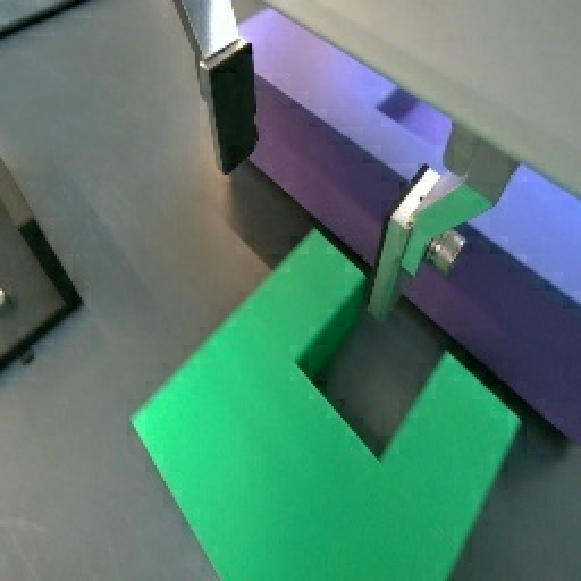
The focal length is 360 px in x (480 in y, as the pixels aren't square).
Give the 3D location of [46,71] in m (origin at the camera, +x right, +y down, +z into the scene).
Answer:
(-0.200, -0.138, 0.295)

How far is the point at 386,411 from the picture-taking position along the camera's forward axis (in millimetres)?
159

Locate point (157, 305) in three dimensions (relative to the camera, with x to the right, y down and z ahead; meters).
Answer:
(-0.067, 0.006, 0.186)

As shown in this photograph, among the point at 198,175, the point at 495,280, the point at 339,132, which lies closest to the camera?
the point at 495,280

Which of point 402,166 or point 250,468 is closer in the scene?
point 250,468

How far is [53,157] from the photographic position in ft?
0.797

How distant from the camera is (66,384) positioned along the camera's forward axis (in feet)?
0.546

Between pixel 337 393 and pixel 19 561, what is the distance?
0.135m

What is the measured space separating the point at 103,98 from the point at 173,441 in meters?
0.238

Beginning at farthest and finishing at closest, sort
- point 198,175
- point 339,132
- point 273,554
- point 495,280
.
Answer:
point 198,175 > point 339,132 > point 495,280 > point 273,554

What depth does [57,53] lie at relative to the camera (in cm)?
30.9

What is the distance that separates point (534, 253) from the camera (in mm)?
129

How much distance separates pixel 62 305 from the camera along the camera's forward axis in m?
0.180

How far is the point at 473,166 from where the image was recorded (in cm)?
9.0

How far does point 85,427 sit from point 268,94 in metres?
0.151

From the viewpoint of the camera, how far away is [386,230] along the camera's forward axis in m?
0.118

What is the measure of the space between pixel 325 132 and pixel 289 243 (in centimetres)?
5.3

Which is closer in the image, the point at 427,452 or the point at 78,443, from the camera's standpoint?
the point at 427,452

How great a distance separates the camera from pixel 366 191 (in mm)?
167

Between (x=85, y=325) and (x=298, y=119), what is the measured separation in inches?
5.32

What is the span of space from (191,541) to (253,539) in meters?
0.040

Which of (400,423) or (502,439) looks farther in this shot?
(400,423)

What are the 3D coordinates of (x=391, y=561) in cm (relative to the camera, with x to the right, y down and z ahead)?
(3.3, 6.2, 10.6)
